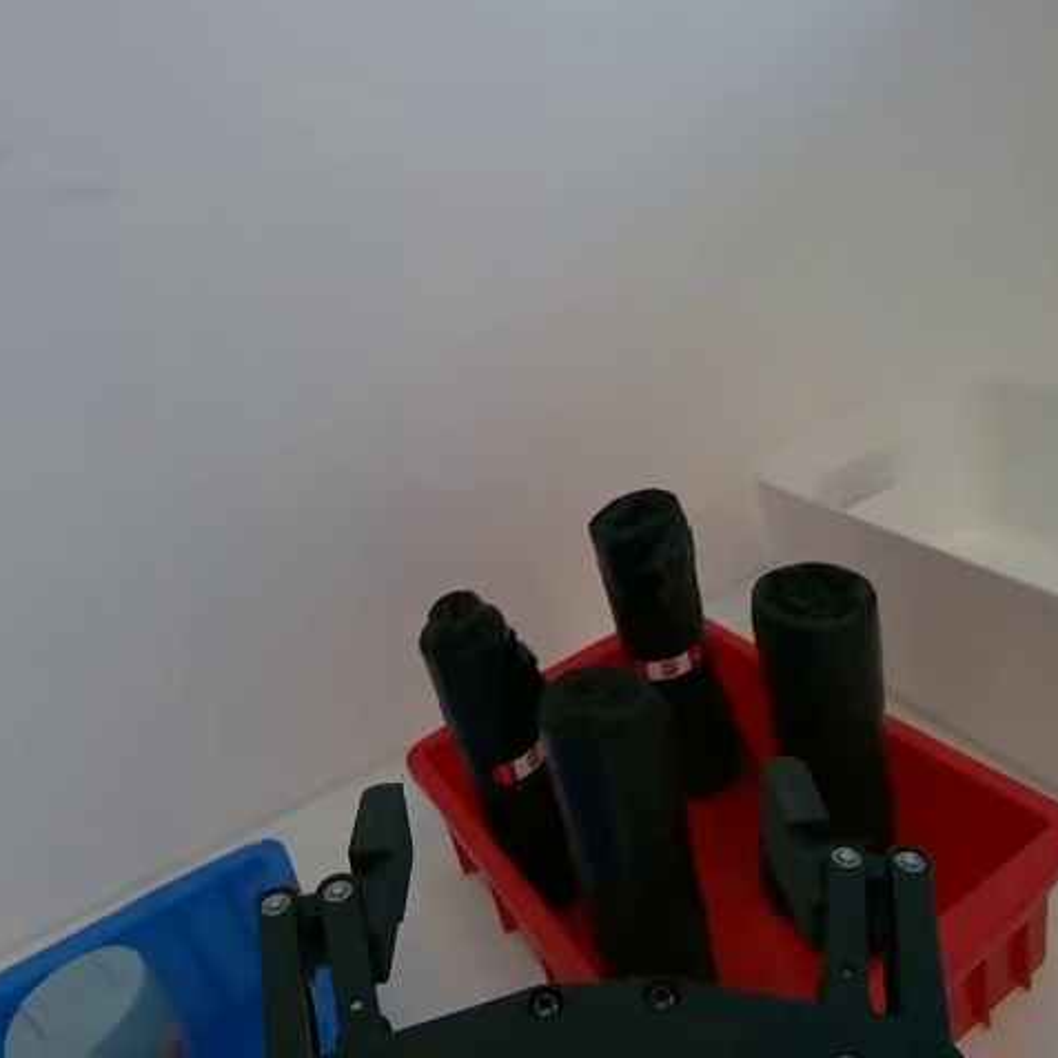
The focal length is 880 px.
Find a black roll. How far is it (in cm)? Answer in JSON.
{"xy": [622, 797], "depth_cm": 27.1}
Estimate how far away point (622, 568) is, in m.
0.386
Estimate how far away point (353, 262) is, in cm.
45.7
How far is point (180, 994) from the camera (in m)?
0.378
